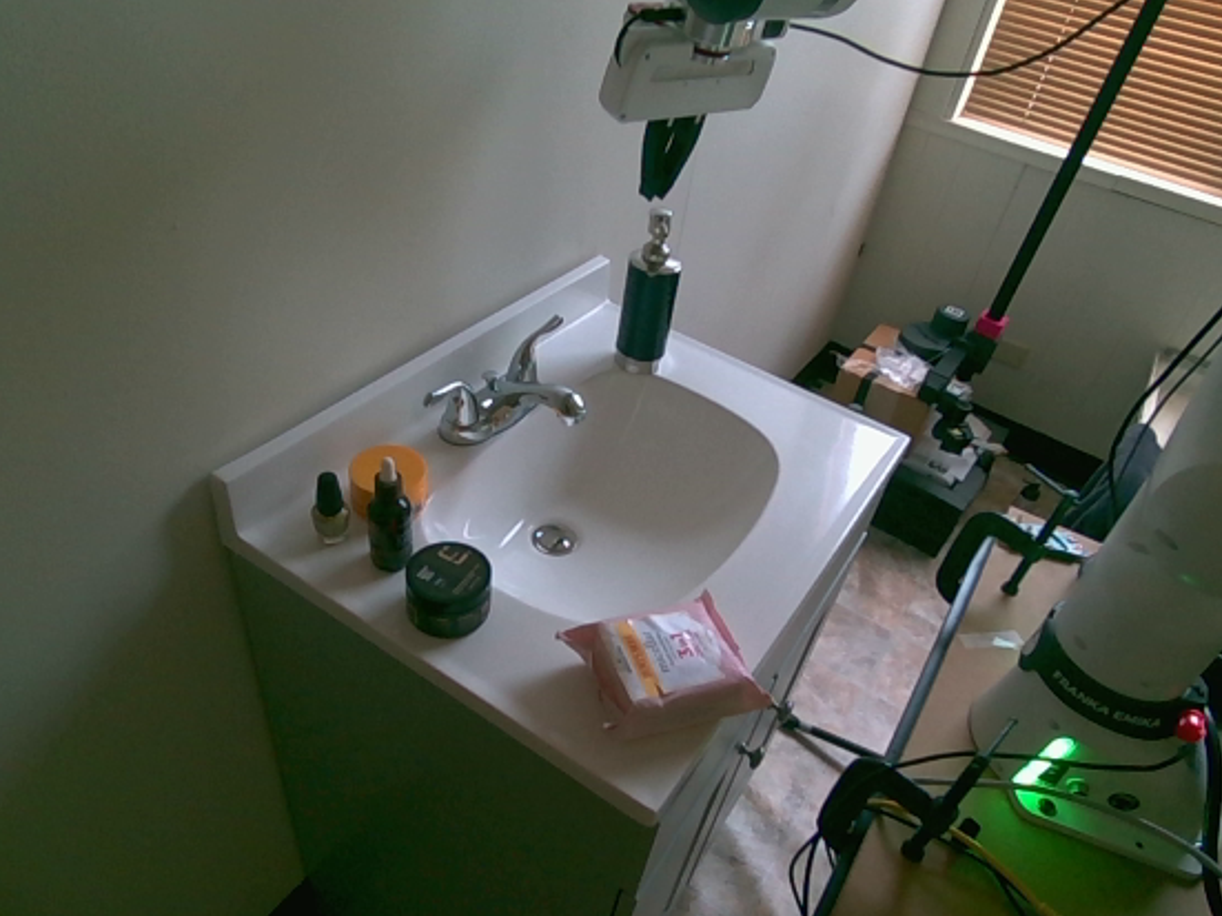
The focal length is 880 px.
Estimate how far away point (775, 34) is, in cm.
85.5
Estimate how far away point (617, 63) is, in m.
0.806
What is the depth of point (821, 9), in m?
0.729
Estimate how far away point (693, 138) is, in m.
0.922
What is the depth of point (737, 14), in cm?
67.7
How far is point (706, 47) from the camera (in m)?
0.822
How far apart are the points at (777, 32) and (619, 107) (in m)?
0.181
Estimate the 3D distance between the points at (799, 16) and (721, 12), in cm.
9.1
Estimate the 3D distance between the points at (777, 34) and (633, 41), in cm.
16.3
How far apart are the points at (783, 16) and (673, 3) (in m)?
0.133
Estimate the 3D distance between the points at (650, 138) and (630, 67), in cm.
10.5
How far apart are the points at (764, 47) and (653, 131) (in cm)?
13.3
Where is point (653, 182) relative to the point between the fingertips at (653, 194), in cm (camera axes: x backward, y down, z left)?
3.0, -0.1, 0.1
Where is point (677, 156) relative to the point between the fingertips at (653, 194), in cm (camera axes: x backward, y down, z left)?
3.0, -2.9, -2.5
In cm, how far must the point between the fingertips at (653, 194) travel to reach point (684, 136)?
7.0
